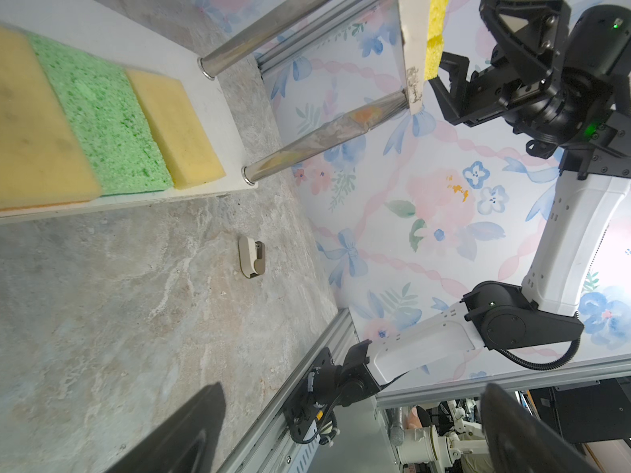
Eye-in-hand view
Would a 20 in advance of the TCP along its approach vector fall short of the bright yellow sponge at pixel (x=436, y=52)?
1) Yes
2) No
2) No

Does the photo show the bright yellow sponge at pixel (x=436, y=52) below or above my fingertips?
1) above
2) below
1) above

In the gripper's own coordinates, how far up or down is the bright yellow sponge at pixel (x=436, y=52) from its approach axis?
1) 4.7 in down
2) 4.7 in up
2) 4.7 in up

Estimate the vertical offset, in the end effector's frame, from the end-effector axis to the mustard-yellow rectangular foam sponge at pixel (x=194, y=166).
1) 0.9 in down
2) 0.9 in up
2) 0.9 in up

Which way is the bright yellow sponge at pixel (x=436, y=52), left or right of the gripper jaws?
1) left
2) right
2) right

